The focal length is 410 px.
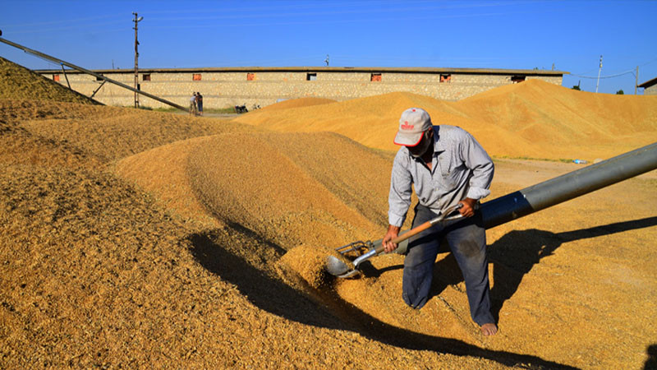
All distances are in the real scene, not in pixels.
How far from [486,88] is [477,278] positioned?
26.6 metres

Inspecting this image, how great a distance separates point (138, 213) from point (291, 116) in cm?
1526

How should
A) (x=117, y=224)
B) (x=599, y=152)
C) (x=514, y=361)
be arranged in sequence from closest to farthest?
(x=514, y=361), (x=117, y=224), (x=599, y=152)

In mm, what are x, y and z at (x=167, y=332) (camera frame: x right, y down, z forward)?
(-807, 741, 2086)

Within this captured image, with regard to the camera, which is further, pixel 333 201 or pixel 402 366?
pixel 333 201

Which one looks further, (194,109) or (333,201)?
(194,109)

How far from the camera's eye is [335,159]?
6582 mm

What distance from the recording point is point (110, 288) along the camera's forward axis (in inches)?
94.1

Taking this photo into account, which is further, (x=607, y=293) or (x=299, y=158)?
(x=299, y=158)

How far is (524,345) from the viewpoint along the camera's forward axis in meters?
2.84

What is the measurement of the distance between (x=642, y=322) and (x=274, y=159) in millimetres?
4135

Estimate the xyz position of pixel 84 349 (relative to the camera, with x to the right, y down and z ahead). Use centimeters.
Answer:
(-115, 77, 195)

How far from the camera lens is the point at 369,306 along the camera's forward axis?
3160 millimetres

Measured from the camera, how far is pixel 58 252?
2.63 meters

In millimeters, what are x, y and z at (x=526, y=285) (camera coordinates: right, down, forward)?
(1788, 911, 3756)

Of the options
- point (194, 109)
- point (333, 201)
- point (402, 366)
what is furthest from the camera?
point (194, 109)

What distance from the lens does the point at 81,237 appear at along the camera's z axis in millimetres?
2836

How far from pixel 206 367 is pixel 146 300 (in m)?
0.67

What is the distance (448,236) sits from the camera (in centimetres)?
300

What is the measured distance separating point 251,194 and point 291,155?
1.31m

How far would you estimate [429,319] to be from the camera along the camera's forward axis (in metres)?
3.06

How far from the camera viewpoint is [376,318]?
10.1 ft

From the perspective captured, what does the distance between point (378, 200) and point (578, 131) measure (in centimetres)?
1681
